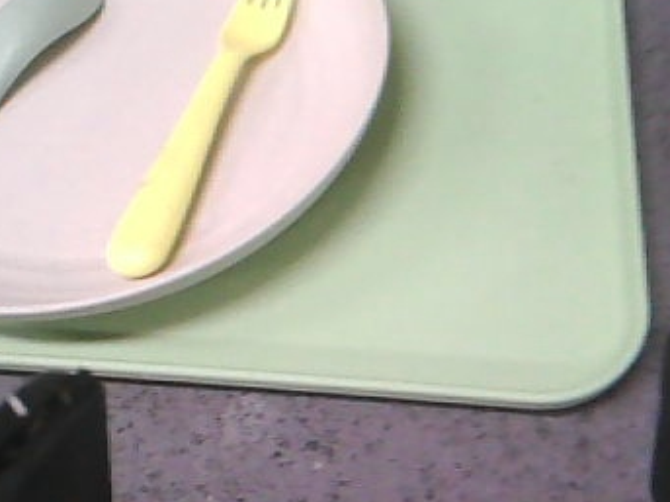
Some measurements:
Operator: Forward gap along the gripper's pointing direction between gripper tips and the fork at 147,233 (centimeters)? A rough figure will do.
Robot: 20 cm ahead.
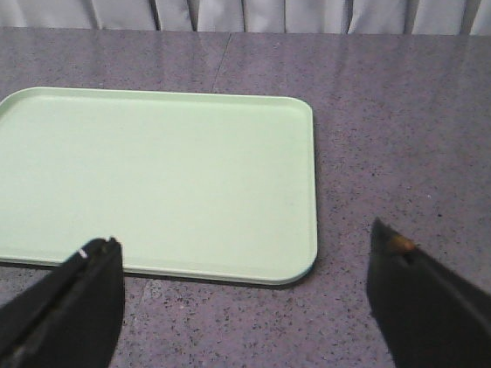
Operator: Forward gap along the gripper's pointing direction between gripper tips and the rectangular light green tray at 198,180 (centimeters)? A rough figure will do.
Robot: 28 cm ahead.
